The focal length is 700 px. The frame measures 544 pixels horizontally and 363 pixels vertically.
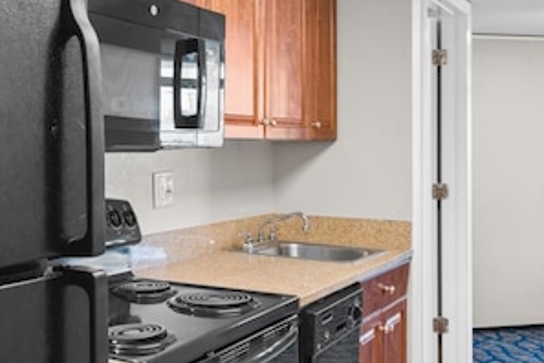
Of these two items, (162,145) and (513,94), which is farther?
(513,94)

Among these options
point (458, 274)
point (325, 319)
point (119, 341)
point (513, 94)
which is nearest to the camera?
point (119, 341)

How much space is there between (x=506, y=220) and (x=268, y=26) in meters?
3.37

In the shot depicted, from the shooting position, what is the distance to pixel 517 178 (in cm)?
551

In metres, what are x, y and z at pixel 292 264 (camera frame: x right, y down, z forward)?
(0.07, 0.32, 2.75)

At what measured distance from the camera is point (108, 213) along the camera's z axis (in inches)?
85.4

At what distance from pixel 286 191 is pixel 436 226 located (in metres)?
1.19

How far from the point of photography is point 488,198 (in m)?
5.48

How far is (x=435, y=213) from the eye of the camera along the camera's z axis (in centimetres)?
420

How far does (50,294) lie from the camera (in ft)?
2.73

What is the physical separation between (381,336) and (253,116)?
102 cm

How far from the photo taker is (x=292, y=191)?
3.41 metres

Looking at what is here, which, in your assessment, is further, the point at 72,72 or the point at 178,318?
the point at 178,318

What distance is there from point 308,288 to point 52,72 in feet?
5.19

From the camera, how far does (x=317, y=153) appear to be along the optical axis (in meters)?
3.35

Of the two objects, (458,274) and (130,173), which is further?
(458,274)

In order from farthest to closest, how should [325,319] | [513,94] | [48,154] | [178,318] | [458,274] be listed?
[513,94] > [458,274] > [325,319] > [178,318] > [48,154]

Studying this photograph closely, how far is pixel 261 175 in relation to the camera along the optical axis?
10.9ft

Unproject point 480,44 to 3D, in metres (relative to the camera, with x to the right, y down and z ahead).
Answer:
(1.50, -1.00, 5.38)

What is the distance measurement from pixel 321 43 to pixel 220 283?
1338 millimetres

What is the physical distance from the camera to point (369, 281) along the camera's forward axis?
2.74m

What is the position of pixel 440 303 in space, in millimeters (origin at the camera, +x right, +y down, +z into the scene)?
(934, 685, 4229)

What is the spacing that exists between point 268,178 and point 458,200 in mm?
1299
